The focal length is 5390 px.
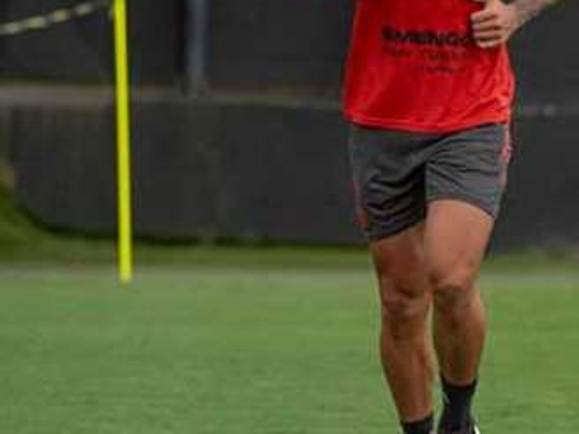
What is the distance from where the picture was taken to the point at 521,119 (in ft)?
104

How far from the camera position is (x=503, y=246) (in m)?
32.1

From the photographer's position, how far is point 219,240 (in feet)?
104

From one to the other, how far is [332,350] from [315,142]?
718 cm

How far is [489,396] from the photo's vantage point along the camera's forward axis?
21.7m

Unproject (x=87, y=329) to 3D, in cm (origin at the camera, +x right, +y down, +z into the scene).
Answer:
(-95, 53, 2546)

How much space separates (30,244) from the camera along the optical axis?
103 ft

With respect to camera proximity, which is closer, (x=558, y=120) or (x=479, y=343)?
(x=479, y=343)

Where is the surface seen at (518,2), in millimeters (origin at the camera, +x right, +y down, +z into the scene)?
(691, -648, 16262)

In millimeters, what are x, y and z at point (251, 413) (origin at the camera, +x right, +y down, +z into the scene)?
(-144, 750, 20536)

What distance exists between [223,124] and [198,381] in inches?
365

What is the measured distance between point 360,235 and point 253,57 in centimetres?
138

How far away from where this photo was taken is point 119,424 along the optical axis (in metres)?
19.9

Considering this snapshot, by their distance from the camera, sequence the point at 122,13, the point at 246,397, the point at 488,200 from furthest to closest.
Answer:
the point at 122,13 > the point at 246,397 > the point at 488,200

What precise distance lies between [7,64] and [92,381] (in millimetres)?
10575

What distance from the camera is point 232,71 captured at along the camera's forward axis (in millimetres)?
32356

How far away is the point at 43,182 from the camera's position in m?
31.4

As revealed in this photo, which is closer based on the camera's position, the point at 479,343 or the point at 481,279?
the point at 479,343

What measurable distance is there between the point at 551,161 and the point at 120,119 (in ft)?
10.6

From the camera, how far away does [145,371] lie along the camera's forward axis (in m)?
22.8

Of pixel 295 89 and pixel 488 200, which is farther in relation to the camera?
pixel 295 89

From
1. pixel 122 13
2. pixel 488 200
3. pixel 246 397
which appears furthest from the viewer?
pixel 122 13

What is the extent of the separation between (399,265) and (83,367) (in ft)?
22.2
